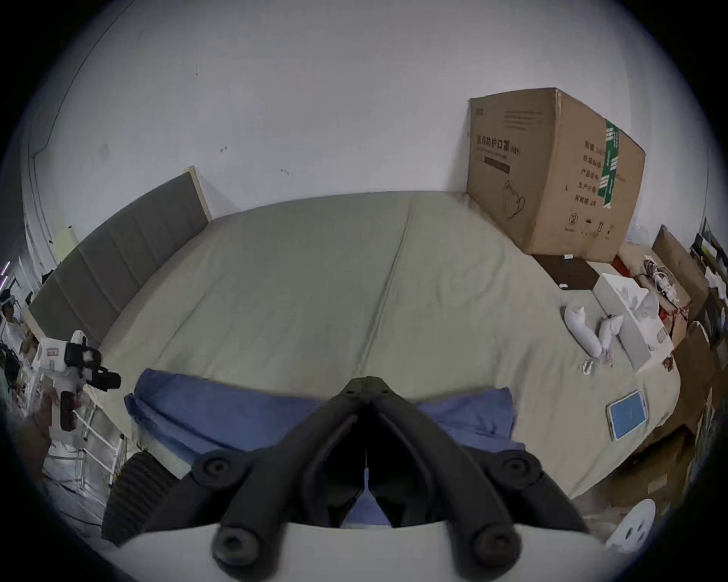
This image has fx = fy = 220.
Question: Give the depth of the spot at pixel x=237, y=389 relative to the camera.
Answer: 28.6 centimetres.

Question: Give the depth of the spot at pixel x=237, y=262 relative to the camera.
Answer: 59.4 centimetres.

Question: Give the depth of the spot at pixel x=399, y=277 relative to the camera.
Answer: 46.3 centimetres.

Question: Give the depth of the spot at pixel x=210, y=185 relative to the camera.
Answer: 94.7 centimetres.

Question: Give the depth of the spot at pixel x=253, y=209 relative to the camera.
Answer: 103.0 centimetres.

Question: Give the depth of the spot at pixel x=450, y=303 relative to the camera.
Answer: 39.5 centimetres.

